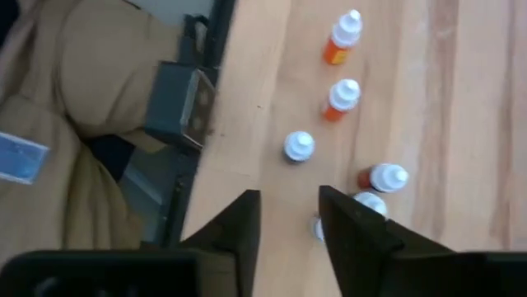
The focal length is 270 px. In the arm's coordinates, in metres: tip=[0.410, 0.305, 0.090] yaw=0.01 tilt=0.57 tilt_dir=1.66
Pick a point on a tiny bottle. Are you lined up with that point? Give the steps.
Tiny bottle: at (372, 197)
Spot straight below the gripper: (285, 200)
Gap right in the image ≈ 0.052 m
Gap up in the image ≈ 0.001 m
Image right, in the arm's axes = (cos(yaw), sin(yaw)) = (cos(0.01), sin(0.01)) = (1.000, 0.010)
Image up, in the arm's axes = (-sin(yaw), cos(yaw)) = (-0.010, 1.000)
Move = gap right · image right + gap up · image up = 0.052 · (1.000, 0.010) + 0.001 · (-0.010, 1.000) = (0.052, 0.002) m
Target = tip + move = (0.410, 0.305) + (0.052, 0.002) = (0.462, 0.307) m
Distance to move = √(0.052² + 0.002²) = 0.052 m
Lined up (within 0.02 m)? 0.052 ≥ 0.02, so no
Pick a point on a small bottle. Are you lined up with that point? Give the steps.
Small bottle: at (344, 37)
Spot straight below the gripper: (285, 200)
Gap right in the image ≈ 0.040 m
Gap up in the image ≈ 0.108 m
Image right, in the arm's axes = (cos(yaw), sin(yaw)) = (cos(0.01), sin(0.01)) = (1.000, 0.010)
Image up, in the arm's axes = (-sin(yaw), cos(yaw)) = (-0.010, 1.000)
Move = gap right · image right + gap up · image up = 0.040 · (1.000, 0.010) + 0.108 · (-0.010, 1.000) = (0.039, 0.108) m
Target = tip + move = (0.410, 0.305) + (0.039, 0.108) = (0.449, 0.413) m
Distance to move = √(0.039² + 0.108²) = 0.115 m
Lined up (within 0.02 m)? 0.115 ≥ 0.02, so no
